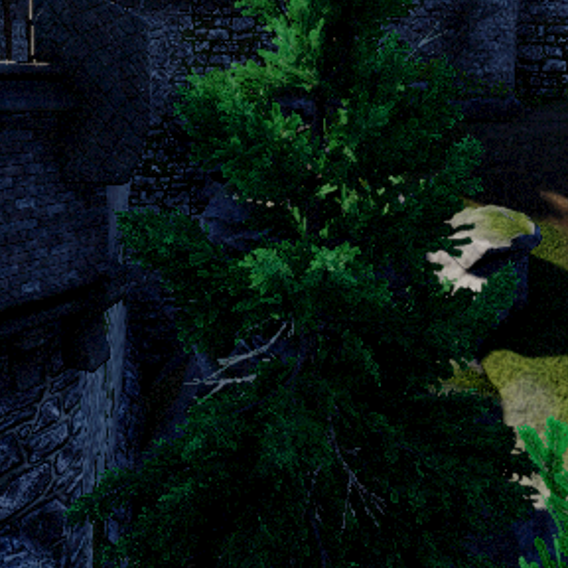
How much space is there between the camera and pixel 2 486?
789 centimetres

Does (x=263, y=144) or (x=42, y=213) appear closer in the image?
(x=263, y=144)

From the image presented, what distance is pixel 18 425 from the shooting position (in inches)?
310

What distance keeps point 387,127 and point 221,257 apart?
7.58 ft

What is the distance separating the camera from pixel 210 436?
5.91 m

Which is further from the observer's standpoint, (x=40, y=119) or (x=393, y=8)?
(x=393, y=8)

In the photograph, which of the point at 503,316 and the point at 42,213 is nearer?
the point at 42,213

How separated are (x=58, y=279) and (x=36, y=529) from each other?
3725mm

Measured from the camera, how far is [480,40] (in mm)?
27309

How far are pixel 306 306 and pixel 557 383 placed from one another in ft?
30.5

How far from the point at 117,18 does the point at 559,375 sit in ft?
38.1

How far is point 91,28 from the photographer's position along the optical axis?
6.56 metres

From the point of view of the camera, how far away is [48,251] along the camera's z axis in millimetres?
7079

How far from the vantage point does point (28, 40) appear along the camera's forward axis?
22.9 meters

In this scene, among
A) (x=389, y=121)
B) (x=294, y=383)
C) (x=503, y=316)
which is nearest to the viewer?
(x=389, y=121)

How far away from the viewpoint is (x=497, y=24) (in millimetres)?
26997

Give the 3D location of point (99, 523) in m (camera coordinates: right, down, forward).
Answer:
(-3.66, 4.69, 12.29)

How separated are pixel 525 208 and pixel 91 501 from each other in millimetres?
15606

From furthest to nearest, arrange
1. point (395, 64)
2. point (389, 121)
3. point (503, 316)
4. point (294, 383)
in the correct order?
1. point (503, 316)
2. point (294, 383)
3. point (389, 121)
4. point (395, 64)

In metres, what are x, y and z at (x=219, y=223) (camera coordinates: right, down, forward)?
(-1.72, -1.59, 16.25)

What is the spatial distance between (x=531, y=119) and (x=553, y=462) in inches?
912

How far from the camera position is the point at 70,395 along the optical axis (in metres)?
8.64

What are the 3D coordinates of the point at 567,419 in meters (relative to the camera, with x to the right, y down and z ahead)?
(5.64, 2.69, 13.27)
